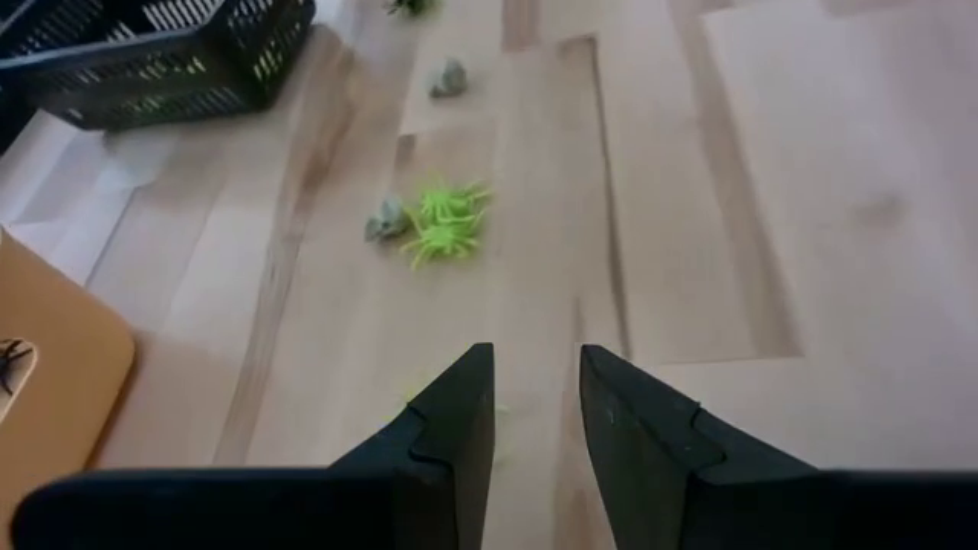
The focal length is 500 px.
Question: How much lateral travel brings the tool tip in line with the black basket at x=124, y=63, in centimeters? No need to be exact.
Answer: left 18

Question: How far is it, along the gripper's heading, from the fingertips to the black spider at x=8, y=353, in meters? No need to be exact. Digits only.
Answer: 0.03

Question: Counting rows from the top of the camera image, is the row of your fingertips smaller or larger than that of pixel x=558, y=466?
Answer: smaller

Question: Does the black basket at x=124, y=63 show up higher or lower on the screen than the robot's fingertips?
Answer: higher

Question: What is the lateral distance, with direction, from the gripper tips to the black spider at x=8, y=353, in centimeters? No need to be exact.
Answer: left 15

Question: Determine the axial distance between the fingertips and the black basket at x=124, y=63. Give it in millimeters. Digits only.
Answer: 147

